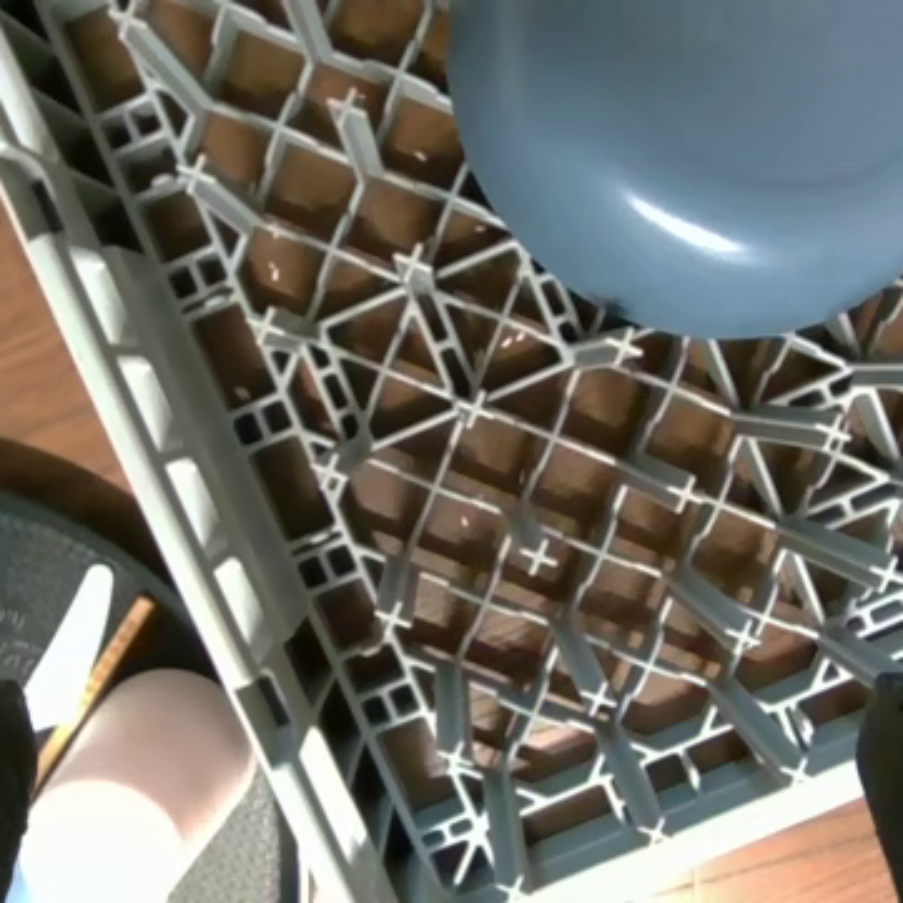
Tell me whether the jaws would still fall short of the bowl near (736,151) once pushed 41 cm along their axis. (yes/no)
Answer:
no
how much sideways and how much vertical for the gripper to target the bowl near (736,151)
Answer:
8.6 cm to the right / 5.1 cm up
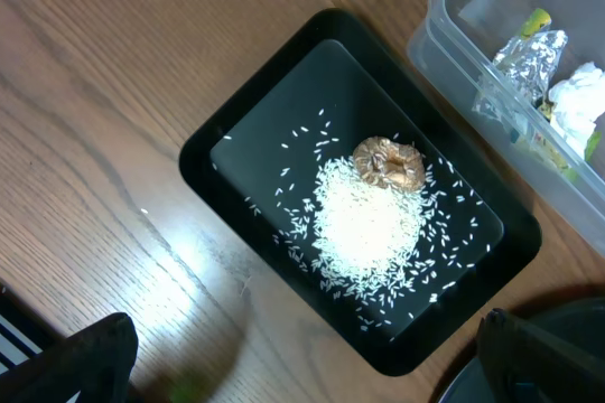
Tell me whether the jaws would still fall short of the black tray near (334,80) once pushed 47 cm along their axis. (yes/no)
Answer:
no
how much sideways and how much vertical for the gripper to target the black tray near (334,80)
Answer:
2.3 cm to the right / 2.8 cm up
